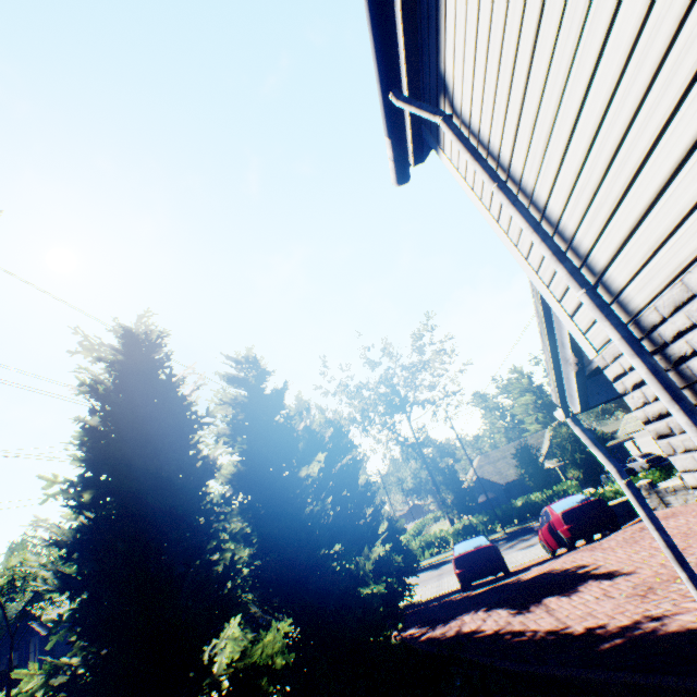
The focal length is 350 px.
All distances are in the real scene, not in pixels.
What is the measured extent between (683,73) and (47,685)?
832 centimetres

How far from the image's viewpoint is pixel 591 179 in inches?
81.8

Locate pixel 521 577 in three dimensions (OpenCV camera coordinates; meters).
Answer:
(5.49, 7.29, 11.08)

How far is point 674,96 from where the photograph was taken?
4.84ft

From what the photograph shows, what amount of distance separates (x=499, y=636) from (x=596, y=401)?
645cm

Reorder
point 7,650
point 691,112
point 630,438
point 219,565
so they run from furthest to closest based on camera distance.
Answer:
point 7,650 > point 630,438 > point 219,565 > point 691,112

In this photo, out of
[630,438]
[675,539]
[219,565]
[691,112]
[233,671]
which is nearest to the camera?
[691,112]

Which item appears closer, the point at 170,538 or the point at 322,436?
the point at 170,538

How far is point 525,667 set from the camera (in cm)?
560

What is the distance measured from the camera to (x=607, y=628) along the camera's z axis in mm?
5859

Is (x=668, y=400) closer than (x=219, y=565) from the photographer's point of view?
Yes

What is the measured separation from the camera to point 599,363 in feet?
9.08

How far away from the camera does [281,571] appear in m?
9.59

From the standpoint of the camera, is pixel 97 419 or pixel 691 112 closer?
pixel 691 112

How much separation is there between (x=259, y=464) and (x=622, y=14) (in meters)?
11.4

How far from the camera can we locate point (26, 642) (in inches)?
1946

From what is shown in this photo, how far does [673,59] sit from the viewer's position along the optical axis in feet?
4.67

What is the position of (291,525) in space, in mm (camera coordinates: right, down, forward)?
(-1569, 4856, 9562)

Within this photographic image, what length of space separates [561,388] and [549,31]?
3.04 metres

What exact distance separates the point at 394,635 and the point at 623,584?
6174 millimetres

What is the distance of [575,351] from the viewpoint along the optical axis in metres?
3.30

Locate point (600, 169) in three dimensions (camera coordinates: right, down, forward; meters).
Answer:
(1.44, -1.02, 1.99)

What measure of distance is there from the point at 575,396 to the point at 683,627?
470cm
